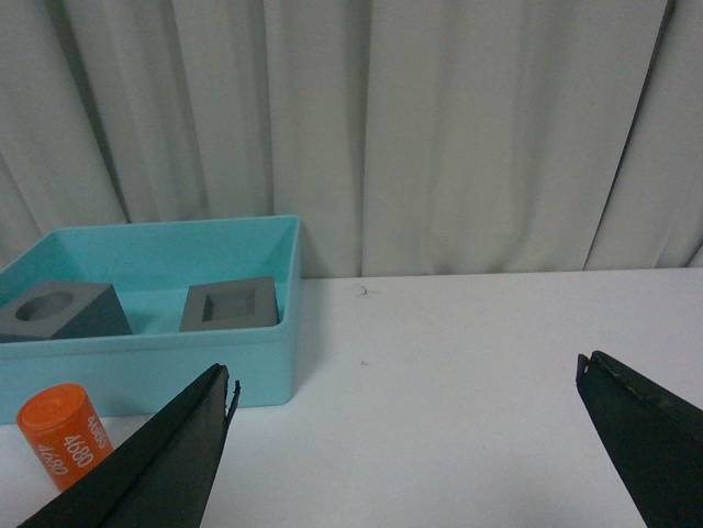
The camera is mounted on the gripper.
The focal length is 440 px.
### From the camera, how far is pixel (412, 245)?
0.596 m.

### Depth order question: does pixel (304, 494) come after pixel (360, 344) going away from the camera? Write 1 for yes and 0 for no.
0

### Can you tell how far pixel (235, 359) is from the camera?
0.384 m.

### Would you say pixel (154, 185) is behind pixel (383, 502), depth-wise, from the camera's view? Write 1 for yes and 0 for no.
1

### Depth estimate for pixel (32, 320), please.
0.440 m.

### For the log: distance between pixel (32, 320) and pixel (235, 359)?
0.231 m.

